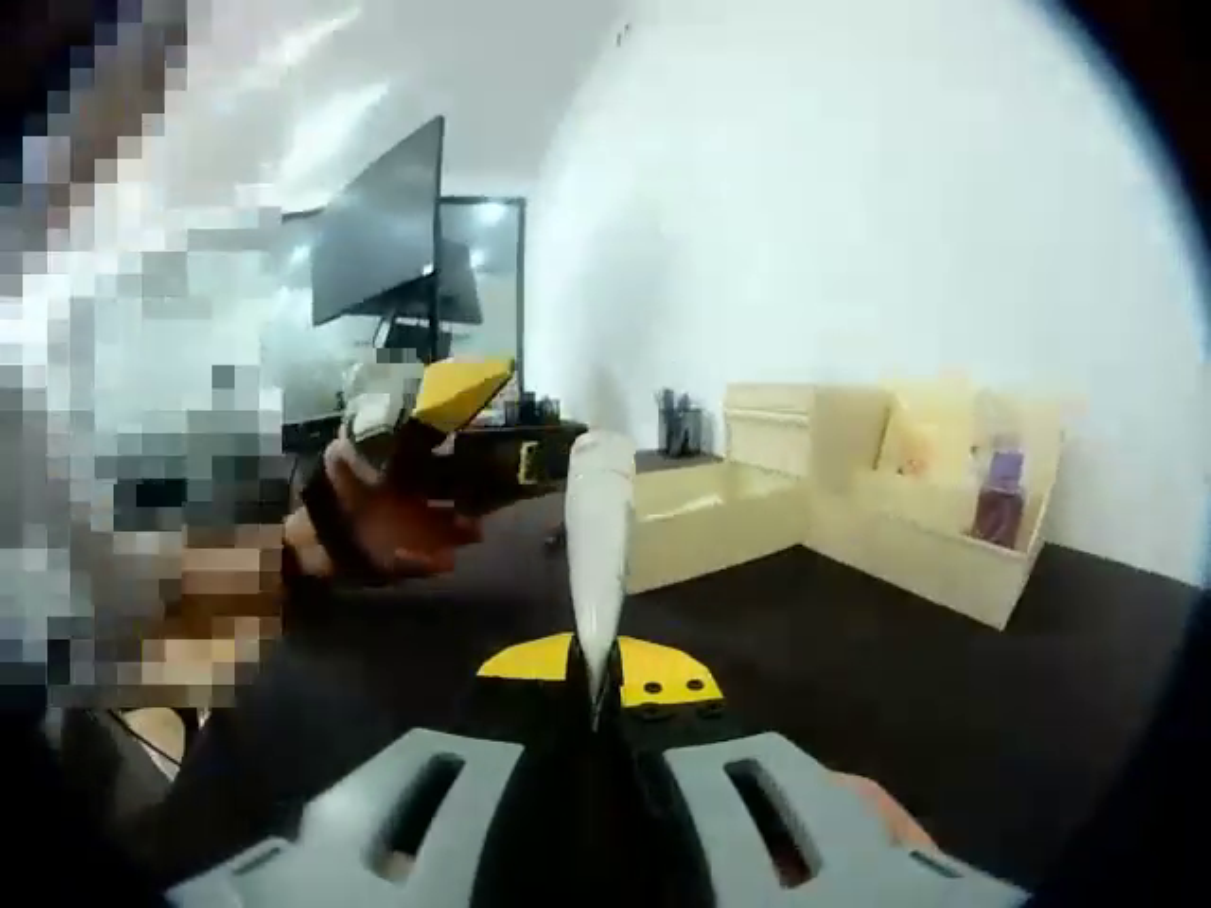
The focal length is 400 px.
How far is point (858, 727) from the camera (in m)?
0.12
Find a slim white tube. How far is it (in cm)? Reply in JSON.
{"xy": [600, 560], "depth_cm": 12.0}
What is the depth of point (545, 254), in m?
2.00
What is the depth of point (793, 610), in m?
0.23
